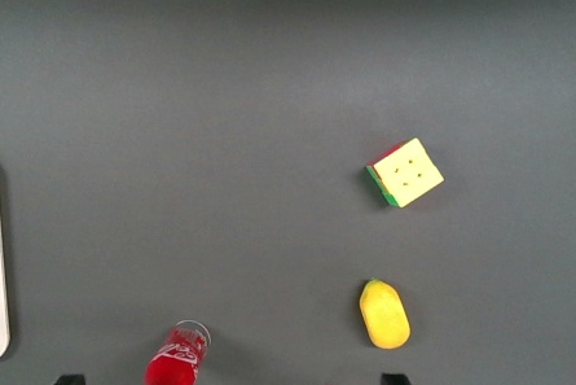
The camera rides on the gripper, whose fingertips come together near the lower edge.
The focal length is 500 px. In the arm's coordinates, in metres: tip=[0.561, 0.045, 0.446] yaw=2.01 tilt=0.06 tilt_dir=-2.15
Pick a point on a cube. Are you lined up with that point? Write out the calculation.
Cube: at (404, 173)
Spot straight below the gripper: (265, 224)
Error right in the image ≈ 0.156 m
Error up in the image ≈ 0.061 m
Image right, in the arm's axes = (cos(yaw), sin(yaw)) = (cos(2.01), sin(2.01)) = (-0.425, 0.905)
Image up, in the arm's axes = (-sin(yaw), cos(yaw)) = (-0.905, -0.425)
Move = error right · image right + error up · image up = 0.156 · (-0.425, 0.905) + 0.061 · (-0.905, -0.425) = (-0.122, 0.115) m
Goal = tip + move = (0.561, 0.045) + (-0.122, 0.115) = (0.439, 0.160) m
Distance to move = √((-0.122)² + 0.115²) = 0.168 m
Lined up (within 0.02 m)? 0.168 ≥ 0.02, so no
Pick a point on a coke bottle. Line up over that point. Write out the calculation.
Coke bottle: at (171, 372)
Spot straight below the gripper: (265, 224)
Error right in the image ≈ -0.094 m
Error up in the image ≈ -0.134 m
Image right, in the arm's axes = (cos(yaw), sin(yaw)) = (cos(2.01), sin(2.01)) = (-0.425, 0.905)
Image up, in the arm's axes = (-sin(yaw), cos(yaw)) = (-0.905, -0.425)
Move = error right · image right + error up · image up = -0.094 · (-0.425, 0.905) + (-0.134) · (-0.905, -0.425) = (0.161, -0.028) m
Goal = tip + move = (0.561, 0.045) + (0.161, -0.028) = (0.722, 0.017) m
Distance to move = √(0.161² + (-0.028)²) = 0.163 m
Lined up before the move (within 0.02 m)? 0.163 ≥ 0.02, so no
